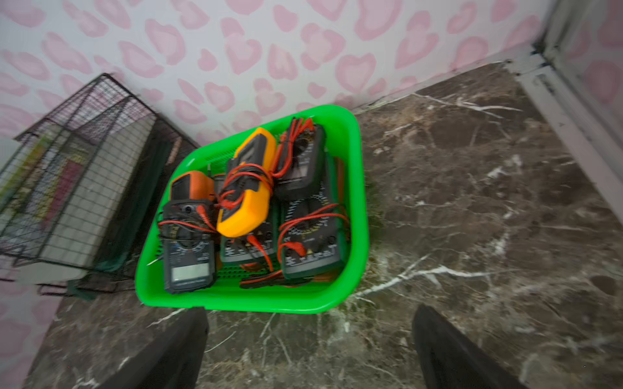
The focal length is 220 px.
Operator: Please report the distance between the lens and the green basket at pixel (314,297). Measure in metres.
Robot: 0.221 metres
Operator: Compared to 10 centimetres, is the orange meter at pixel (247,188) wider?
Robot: no
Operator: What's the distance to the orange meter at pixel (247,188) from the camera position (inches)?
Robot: 9.8 inches
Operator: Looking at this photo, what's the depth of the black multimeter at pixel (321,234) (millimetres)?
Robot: 257 millimetres
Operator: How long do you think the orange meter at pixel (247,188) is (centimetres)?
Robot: 14.6 centimetres
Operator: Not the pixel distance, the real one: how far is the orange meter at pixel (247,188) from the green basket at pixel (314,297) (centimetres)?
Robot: 13.2 centimetres
